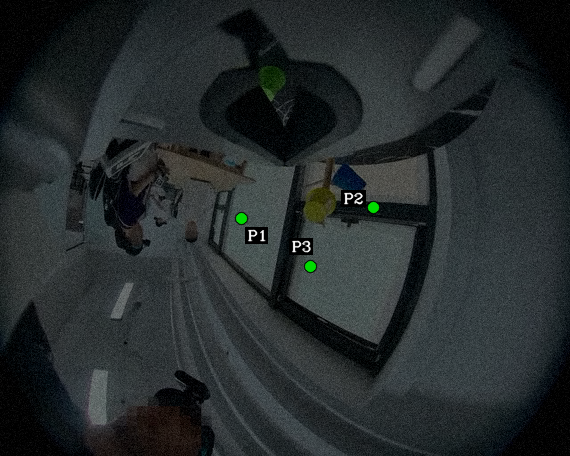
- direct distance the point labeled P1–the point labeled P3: 1.37 m
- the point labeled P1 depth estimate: 1.98 m
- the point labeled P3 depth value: 1.02 m
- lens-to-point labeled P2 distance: 0.67 m
